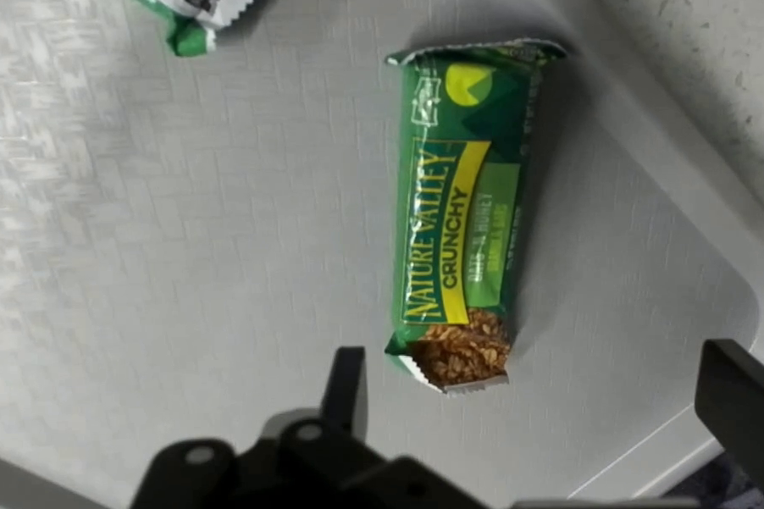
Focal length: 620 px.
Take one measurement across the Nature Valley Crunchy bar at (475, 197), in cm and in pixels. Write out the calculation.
Actual size: about 12.8 cm
Opposite edges: (474, 389), (476, 45)
Apparent size = sqrt((476 - 474)^2 + (389 - 45)^2) = 344 px
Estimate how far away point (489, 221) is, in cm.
20.8
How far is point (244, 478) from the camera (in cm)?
10.9
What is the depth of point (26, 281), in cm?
22.6
